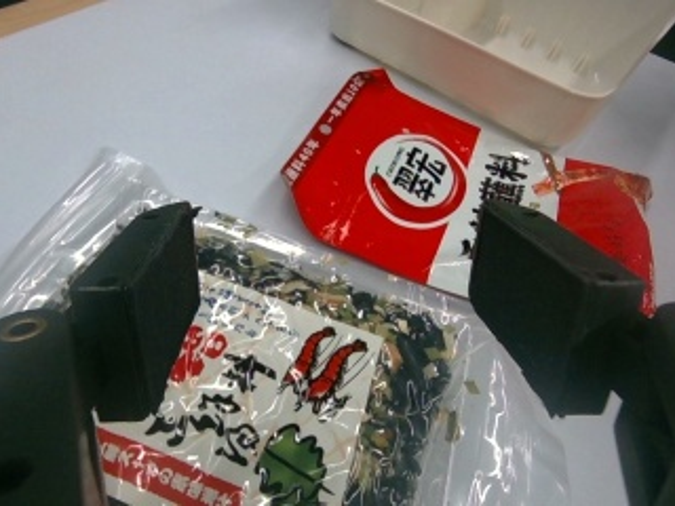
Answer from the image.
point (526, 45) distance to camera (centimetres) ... 41.6
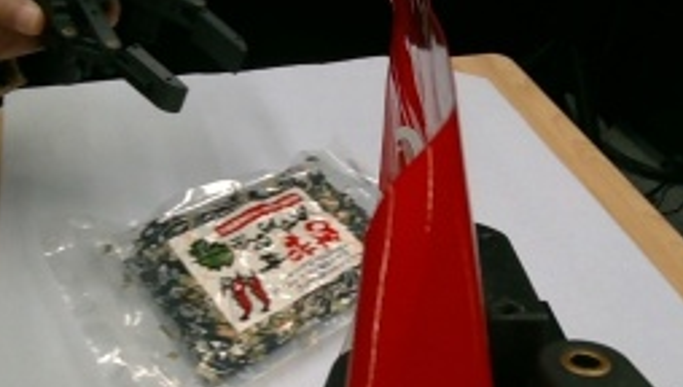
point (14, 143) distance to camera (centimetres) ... 54.3
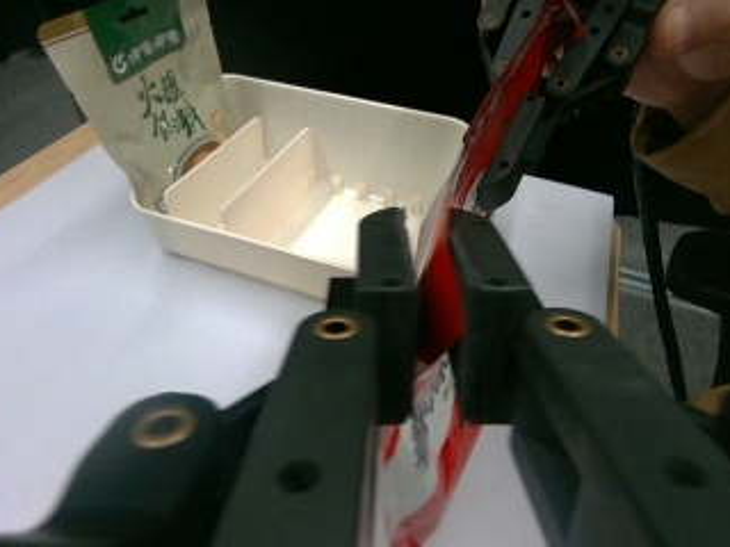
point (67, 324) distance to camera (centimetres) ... 35.7
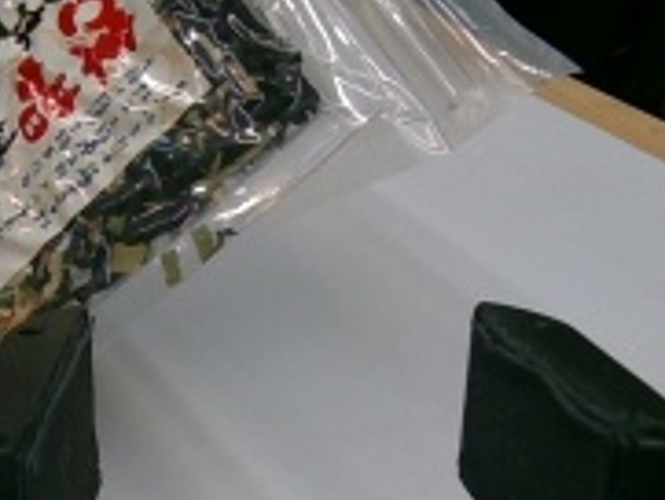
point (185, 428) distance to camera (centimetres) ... 28.2
